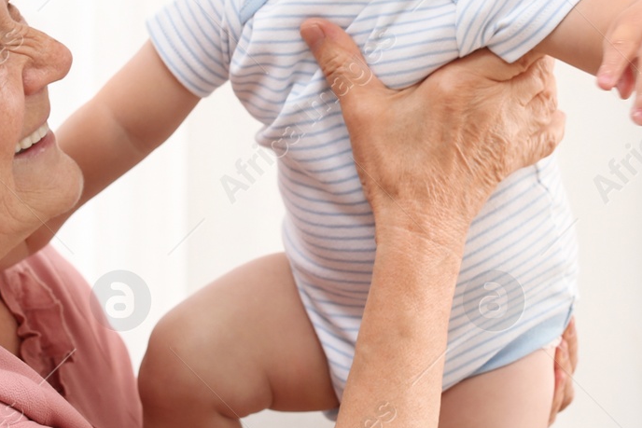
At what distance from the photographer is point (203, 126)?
2299 millimetres

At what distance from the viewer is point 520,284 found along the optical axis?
1274 mm

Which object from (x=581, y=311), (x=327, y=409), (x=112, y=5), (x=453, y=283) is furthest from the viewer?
(x=581, y=311)

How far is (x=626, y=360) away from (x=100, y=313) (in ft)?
7.16

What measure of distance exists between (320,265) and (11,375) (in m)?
0.35

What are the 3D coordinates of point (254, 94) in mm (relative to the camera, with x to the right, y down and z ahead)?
(-69, -123, 1274)

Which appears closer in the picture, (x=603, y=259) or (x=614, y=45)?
(x=614, y=45)

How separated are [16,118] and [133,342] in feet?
3.66

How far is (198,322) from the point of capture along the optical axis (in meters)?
1.29

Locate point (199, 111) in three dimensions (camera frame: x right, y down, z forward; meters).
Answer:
(-0.22, -0.19, 2.29)

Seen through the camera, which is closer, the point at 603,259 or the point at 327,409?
the point at 327,409

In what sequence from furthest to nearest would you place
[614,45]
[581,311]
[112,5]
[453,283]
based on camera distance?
[581,311] → [112,5] → [453,283] → [614,45]

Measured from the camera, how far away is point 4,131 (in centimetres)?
112

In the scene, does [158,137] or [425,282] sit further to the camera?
[158,137]

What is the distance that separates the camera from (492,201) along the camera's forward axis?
1.26 m

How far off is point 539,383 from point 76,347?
50cm

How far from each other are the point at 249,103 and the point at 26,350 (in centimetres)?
35

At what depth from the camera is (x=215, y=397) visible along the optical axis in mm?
1267

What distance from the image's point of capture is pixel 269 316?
1.31m

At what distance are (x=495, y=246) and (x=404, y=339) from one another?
0.67ft

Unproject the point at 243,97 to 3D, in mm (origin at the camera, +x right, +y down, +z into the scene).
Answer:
(-81, -122, 1293)

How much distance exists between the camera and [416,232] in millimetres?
1149

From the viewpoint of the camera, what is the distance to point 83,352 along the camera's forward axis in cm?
140
